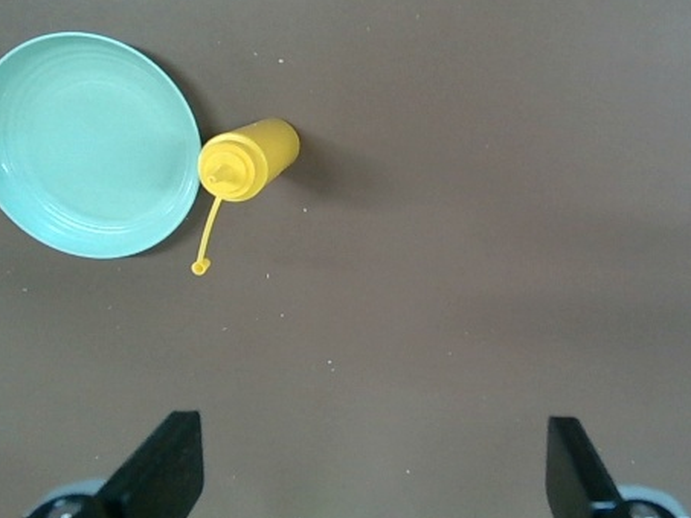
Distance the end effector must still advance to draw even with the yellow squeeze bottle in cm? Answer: The along-axis distance from the fingertips to the yellow squeeze bottle works out to 23.5 centimetres.
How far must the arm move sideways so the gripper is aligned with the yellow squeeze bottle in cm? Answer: Centering the tool tip on the yellow squeeze bottle calls for a sideways translation of 10.2 centimetres left.
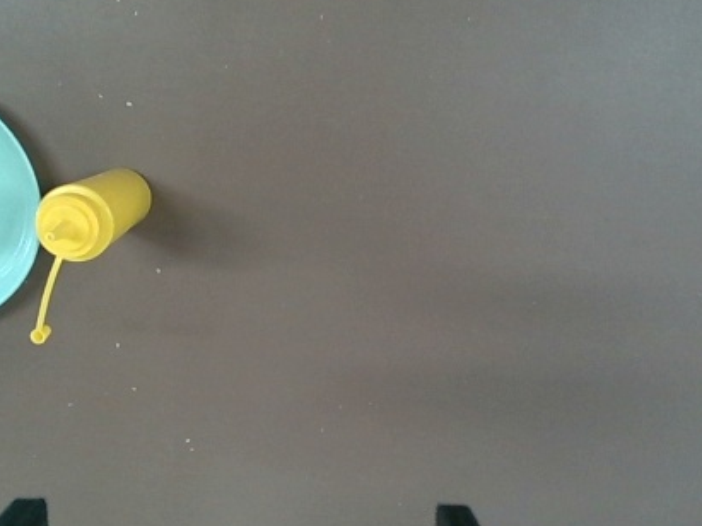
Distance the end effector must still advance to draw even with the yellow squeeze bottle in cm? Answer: The along-axis distance from the fingertips to the yellow squeeze bottle works out to 23.7 centimetres.
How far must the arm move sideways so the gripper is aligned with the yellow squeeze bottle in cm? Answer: Centering the tool tip on the yellow squeeze bottle calls for a sideways translation of 10.7 centimetres left.
